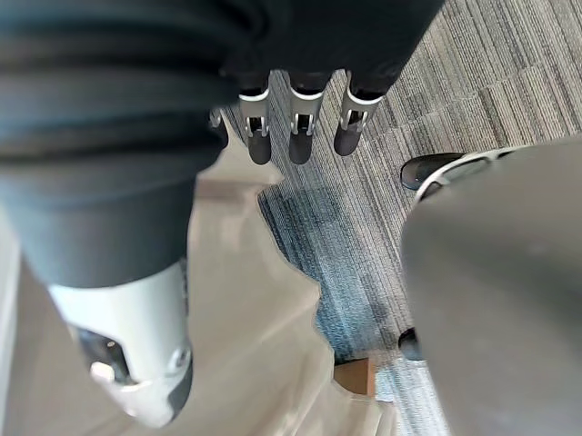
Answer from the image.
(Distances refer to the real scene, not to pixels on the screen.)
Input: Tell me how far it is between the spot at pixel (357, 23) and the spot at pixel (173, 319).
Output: About 8.5 cm, straight-line.
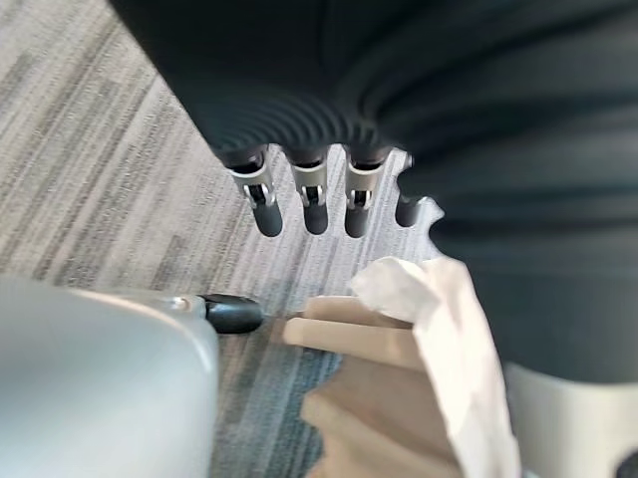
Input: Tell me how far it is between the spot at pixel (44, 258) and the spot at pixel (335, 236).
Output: About 51.2 cm, straight-line.
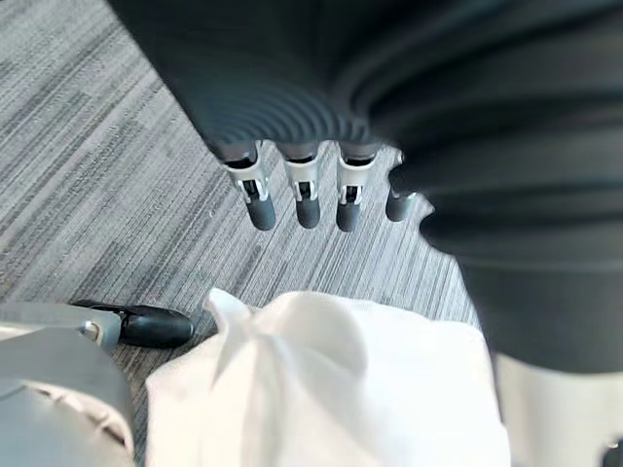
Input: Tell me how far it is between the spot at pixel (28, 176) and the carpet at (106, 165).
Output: About 11.4 cm, straight-line.
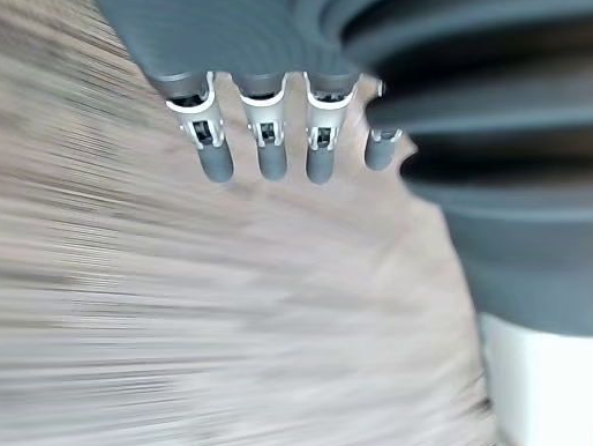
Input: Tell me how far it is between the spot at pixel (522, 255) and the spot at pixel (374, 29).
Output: About 7.5 cm, straight-line.
